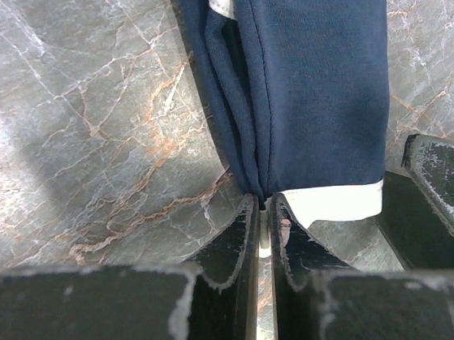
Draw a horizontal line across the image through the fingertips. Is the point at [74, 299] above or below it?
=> The point at [74, 299] appears below the fingertips in the image.
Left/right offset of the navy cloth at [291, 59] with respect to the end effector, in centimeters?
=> My estimate is 1.1 cm right.
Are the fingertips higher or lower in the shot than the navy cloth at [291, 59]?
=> The fingertips are lower in the shot.
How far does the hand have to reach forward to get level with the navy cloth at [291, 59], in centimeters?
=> Around 3.5 cm to go.
